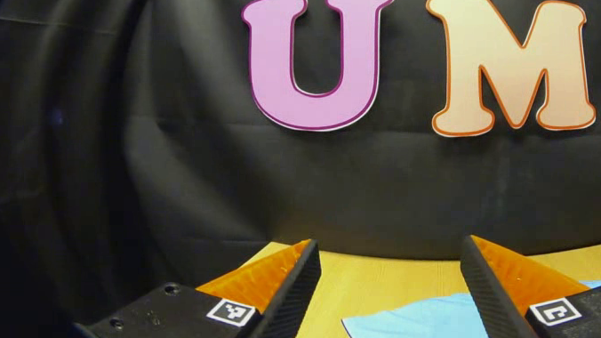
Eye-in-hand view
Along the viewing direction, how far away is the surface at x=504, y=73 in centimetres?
35.7 cm
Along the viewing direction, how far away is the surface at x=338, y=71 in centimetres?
47.3 cm
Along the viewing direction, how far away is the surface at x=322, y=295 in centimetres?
47.5 cm
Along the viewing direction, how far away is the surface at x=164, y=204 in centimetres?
70.4 cm
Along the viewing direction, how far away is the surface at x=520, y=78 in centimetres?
34.7 cm
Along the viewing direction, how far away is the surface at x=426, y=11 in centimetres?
38.8 cm
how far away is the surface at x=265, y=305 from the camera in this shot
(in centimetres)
9.6 cm
